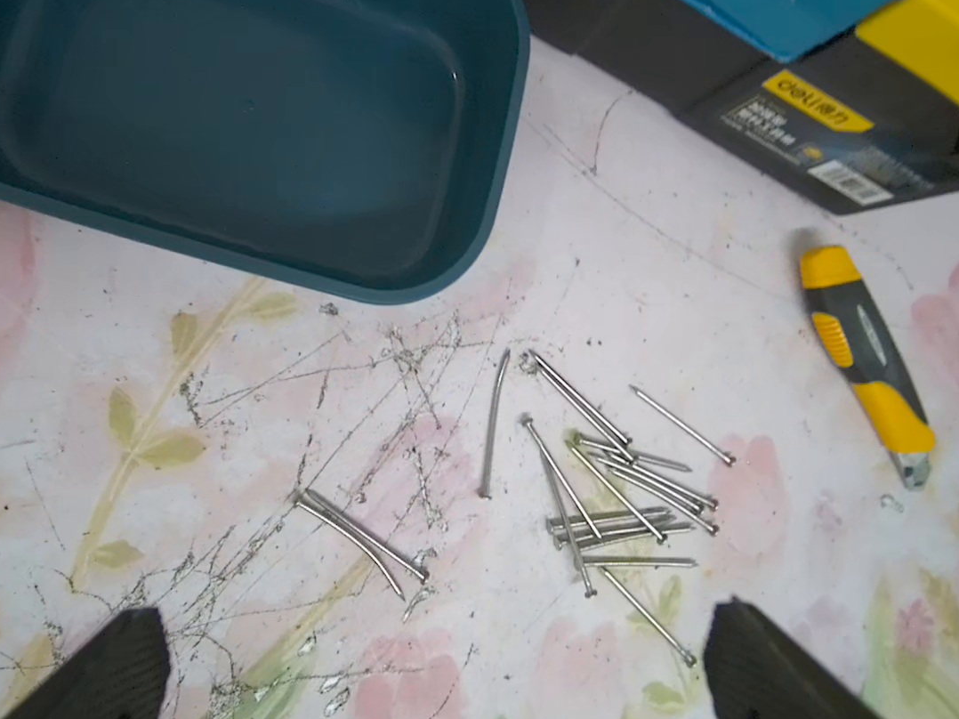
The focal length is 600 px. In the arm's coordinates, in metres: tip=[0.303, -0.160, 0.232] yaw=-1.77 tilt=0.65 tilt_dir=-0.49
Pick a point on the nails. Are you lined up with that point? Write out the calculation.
Nails: at (619, 504)
Where the gripper would land if lowered vertically: (349, 474)
Offset right in the picture: about 0.150 m
Offset up in the picture: about -0.021 m
Picture right, in the arm's axes = (cos(yaw), sin(yaw)) = (cos(-1.77), sin(-1.77)) = (-0.198, -0.980)
Picture up, in the arm's axes = (-sin(yaw), cos(yaw)) = (0.980, -0.198)
Move = offset right * picture right + offset up * picture up = 0.150 * (-0.198, -0.980) + (-0.021) * (0.980, -0.198) = (-0.050, -0.143) m
Goal = tip + move = (0.303, -0.160) + (-0.050, -0.143) = (0.253, -0.303) m
Distance to move = sqrt((-0.050)^2 + (-0.143)^2) = 0.151 m
Lined up (within 0.02 m)? 0.151 >= 0.02, so no
